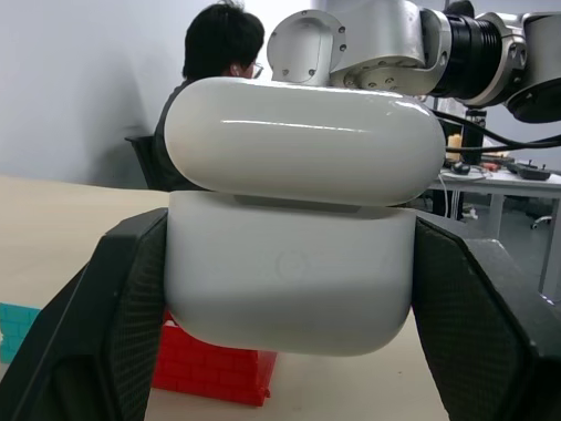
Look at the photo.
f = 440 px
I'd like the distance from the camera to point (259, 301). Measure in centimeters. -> Approximately 8.2 cm.
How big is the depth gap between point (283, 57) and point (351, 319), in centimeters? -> Approximately 21.1 cm.
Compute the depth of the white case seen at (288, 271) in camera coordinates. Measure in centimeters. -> Approximately 8.2 cm.
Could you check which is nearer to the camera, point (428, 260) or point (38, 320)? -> Point (38, 320).
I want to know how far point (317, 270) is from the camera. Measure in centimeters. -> Approximately 8.2 cm.
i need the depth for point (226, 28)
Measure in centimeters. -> Approximately 105.5 cm.
